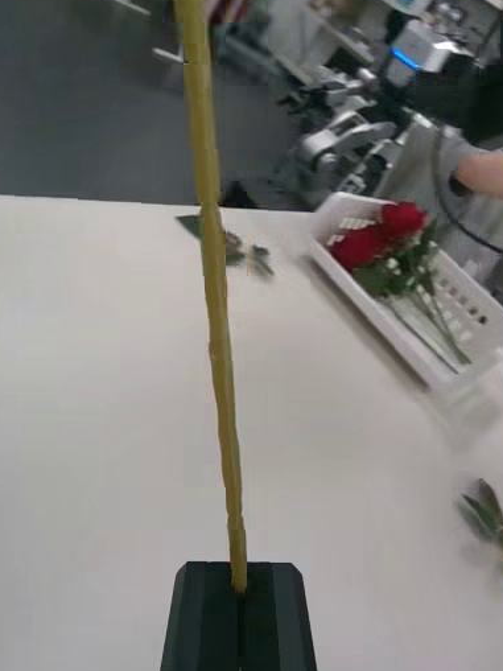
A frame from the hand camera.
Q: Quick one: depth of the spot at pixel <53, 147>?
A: 88.5 inches
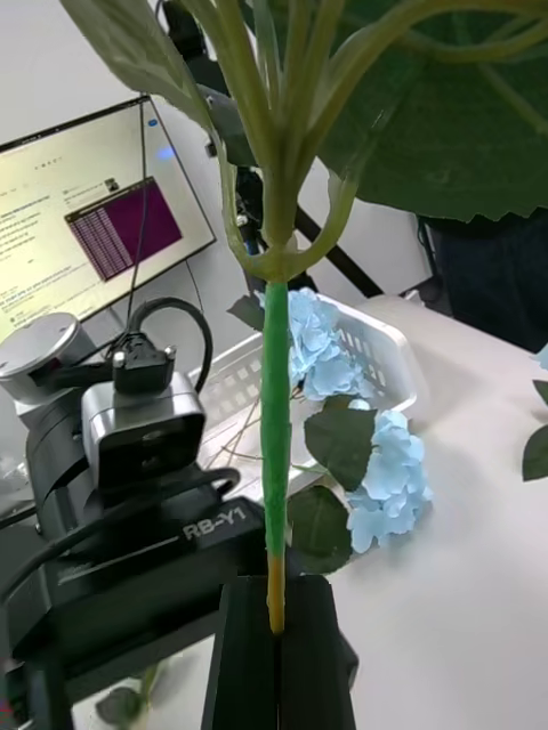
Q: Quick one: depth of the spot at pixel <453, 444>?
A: 21.0 inches
